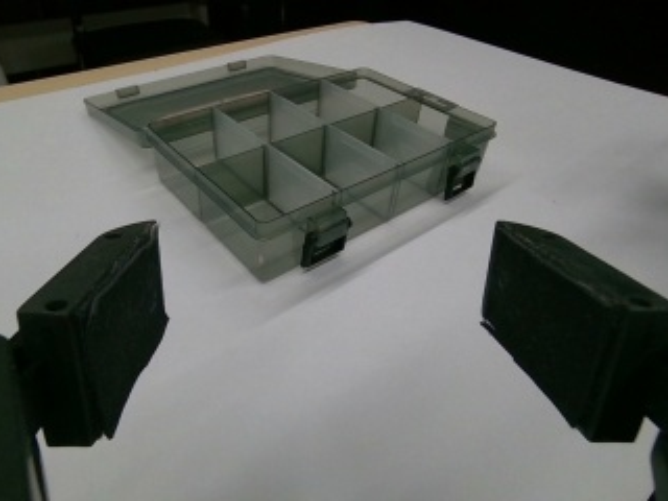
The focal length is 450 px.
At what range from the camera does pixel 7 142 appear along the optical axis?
32.6cm

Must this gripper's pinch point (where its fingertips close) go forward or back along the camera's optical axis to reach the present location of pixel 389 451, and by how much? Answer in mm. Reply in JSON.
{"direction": "forward", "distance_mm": 63}

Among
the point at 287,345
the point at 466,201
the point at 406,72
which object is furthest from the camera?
the point at 406,72

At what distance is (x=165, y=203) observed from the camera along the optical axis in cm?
28.4

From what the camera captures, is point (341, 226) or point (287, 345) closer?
point (287, 345)

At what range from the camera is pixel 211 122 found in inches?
12.05

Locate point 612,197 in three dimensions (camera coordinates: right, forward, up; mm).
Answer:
(195, 334, 37)

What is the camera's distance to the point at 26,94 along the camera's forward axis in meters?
0.406

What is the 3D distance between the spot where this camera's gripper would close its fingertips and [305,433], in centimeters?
9.6

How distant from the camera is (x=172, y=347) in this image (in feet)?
0.662

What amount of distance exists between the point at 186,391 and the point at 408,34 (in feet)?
1.924

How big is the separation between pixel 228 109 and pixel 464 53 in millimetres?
381

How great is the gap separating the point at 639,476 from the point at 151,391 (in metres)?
0.193

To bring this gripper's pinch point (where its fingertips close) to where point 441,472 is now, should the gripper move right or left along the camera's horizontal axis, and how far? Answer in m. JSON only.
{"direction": "right", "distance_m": 0.039}

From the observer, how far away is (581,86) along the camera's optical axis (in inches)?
19.93

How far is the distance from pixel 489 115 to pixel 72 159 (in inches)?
14.02

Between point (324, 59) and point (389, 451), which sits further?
point (324, 59)

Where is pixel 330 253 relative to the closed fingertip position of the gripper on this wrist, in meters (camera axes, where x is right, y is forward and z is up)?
(-0.003, 0.139, 0.000)

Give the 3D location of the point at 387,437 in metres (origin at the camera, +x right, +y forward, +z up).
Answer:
(0.020, 0.180, -0.074)

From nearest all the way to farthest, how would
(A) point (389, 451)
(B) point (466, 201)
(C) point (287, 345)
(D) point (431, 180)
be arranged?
(A) point (389, 451), (C) point (287, 345), (D) point (431, 180), (B) point (466, 201)

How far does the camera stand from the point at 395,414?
0.188 m

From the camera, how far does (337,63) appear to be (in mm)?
513

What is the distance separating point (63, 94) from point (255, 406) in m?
0.368

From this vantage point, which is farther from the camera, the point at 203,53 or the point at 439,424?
the point at 203,53

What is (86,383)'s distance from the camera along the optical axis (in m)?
0.067

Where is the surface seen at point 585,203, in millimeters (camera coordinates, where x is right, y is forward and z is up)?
(172, 325, 32)

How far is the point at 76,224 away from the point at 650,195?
1.274ft
